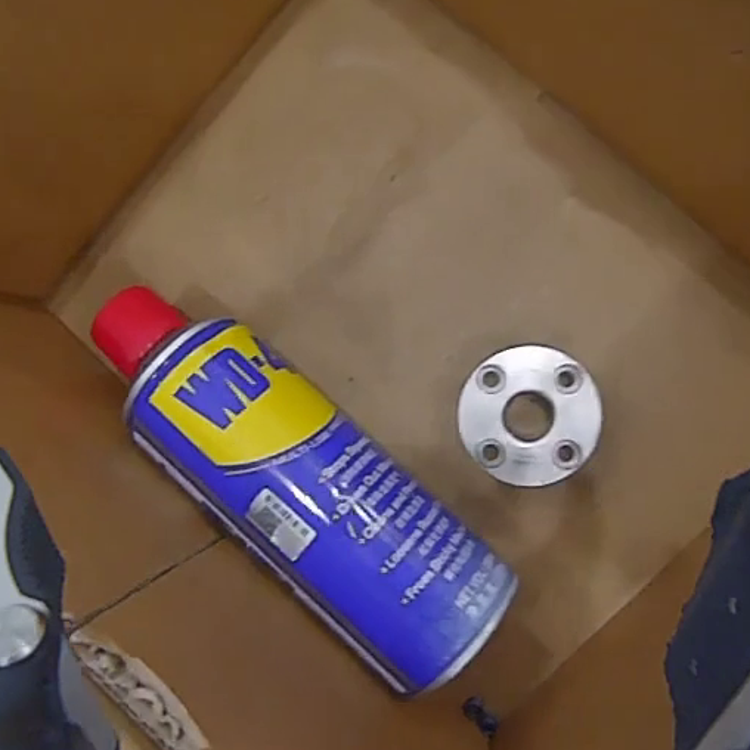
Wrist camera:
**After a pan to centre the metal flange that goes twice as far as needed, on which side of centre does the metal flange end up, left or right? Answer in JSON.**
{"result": "left"}

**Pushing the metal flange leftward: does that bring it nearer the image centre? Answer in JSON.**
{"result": "yes"}

